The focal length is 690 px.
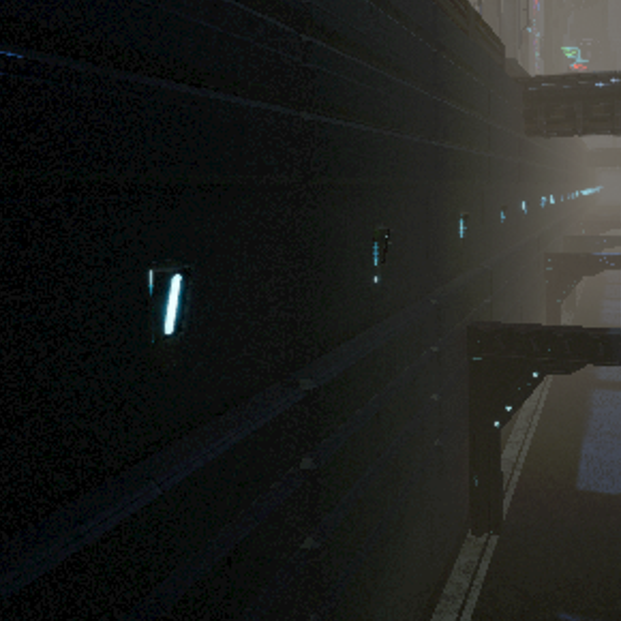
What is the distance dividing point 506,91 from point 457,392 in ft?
35.5

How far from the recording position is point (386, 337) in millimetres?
10823

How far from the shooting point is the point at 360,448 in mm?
9893

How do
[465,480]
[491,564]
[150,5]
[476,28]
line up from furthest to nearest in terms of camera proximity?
[476,28], [465,480], [491,564], [150,5]

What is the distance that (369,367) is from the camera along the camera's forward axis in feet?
33.0

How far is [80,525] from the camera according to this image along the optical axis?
16.9ft

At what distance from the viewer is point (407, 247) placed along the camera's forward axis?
1229cm

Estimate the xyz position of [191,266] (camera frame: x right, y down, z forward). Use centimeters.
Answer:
(-98, -40, 590)

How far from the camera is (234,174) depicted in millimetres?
6379

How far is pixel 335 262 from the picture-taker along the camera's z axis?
9.25 meters

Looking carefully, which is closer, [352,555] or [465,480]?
[352,555]

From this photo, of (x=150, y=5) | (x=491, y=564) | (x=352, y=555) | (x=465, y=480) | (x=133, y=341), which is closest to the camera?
(x=150, y=5)

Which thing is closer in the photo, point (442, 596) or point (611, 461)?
point (442, 596)

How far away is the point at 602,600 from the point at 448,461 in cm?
391

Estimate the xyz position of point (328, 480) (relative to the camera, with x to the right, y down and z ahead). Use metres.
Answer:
(0.26, 2.02, 8.90)

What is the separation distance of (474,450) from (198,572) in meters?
11.2

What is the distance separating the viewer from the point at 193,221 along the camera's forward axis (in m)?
6.22

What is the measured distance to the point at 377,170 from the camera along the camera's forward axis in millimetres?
10002

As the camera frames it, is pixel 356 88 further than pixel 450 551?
No

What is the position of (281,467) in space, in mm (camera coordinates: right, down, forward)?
(-271, 1604, 7691)

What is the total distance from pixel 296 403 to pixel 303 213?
2.21 meters

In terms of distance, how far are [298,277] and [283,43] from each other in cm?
273

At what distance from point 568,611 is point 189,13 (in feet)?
43.4
